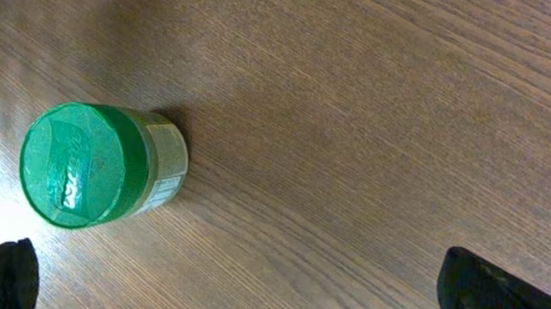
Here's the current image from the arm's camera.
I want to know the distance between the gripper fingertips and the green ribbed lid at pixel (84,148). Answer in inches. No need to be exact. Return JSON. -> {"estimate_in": 5}
